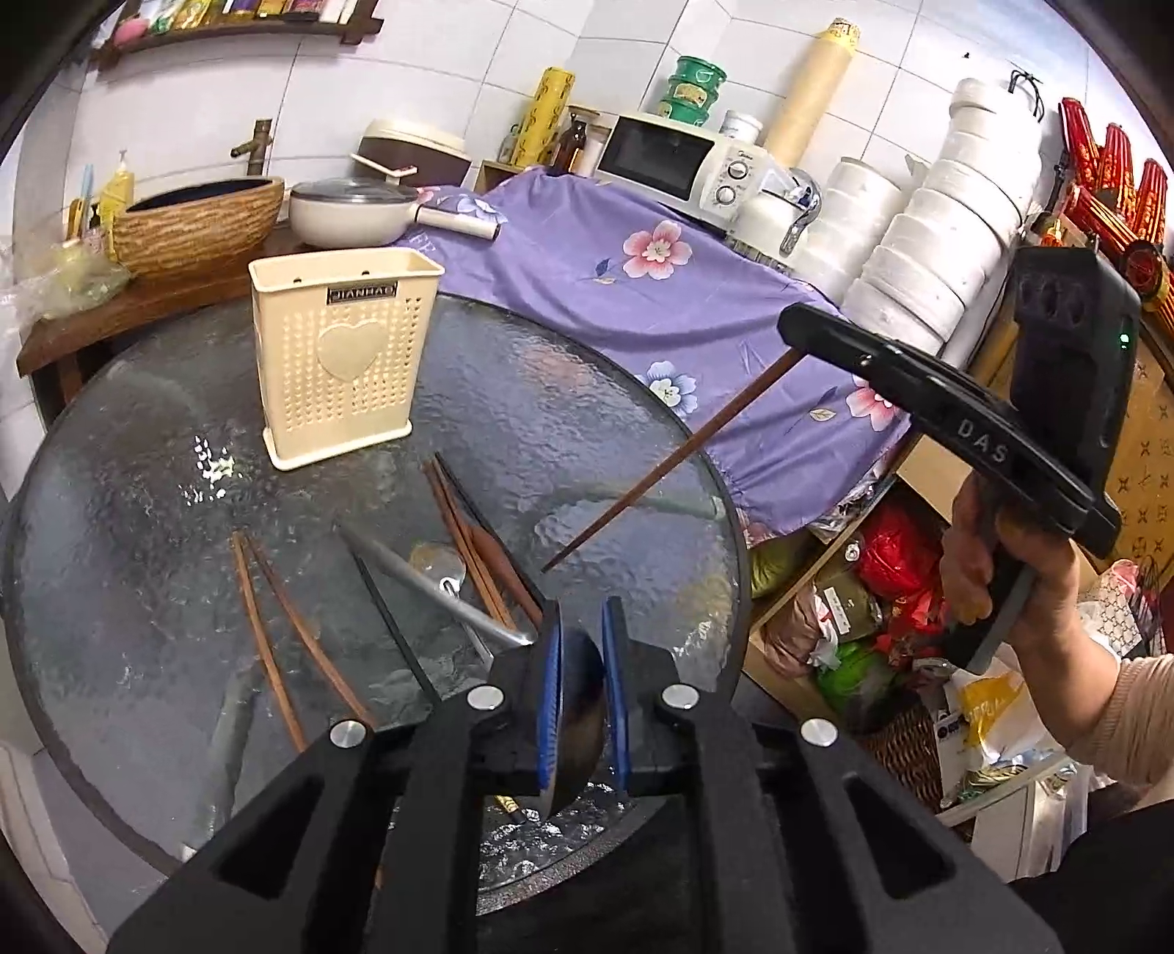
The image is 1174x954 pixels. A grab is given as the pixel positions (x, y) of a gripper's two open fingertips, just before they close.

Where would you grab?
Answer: [[607, 462], [653, 532]]

